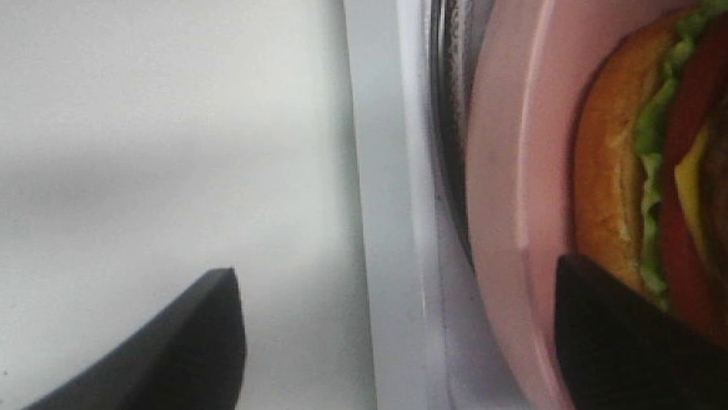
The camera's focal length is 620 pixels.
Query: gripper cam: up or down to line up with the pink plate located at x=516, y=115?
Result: up
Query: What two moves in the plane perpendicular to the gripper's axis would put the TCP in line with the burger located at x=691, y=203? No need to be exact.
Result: right by 7 cm; up by 0 cm
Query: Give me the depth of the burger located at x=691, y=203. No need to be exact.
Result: 16 cm
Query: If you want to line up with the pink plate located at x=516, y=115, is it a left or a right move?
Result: right
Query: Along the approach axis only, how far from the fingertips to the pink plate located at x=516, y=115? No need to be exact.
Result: 4 cm
